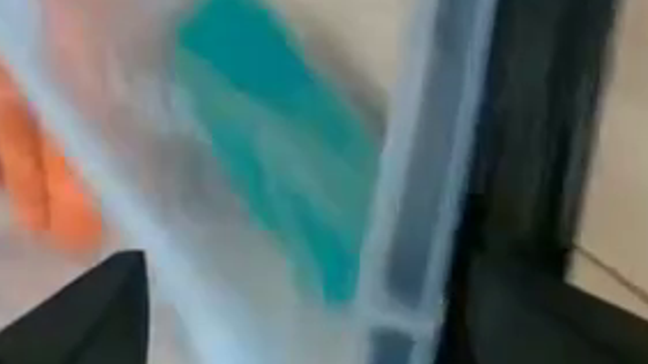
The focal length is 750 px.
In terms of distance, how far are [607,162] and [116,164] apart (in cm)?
18.4

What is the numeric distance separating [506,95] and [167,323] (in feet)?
0.507

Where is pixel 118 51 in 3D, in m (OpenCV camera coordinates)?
(-0.086, -0.055, 0.308)

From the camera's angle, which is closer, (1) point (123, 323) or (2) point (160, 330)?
(1) point (123, 323)

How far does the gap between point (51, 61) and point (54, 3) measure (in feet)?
0.085

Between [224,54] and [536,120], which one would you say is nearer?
[536,120]

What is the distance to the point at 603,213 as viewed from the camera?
246 mm

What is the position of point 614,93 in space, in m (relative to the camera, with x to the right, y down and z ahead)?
(0.090, -0.028, 0.245)

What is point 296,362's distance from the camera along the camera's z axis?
27.8 cm

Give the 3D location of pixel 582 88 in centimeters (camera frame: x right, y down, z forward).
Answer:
(8.1, -3.0, 24.8)

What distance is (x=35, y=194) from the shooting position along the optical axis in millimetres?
318

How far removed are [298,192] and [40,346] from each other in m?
0.208

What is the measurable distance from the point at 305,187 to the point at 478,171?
0.203 ft

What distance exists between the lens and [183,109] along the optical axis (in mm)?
296

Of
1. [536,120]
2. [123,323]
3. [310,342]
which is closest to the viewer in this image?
[123,323]

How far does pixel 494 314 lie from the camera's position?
101 millimetres

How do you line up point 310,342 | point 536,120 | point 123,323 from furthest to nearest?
point 310,342
point 536,120
point 123,323

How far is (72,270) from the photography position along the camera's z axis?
0.314 meters

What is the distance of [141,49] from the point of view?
30.4 cm

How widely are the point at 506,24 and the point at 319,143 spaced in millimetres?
76

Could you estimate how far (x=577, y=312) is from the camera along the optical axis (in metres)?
0.087

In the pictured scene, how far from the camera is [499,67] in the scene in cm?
25.4

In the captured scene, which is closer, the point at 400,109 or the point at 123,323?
the point at 123,323
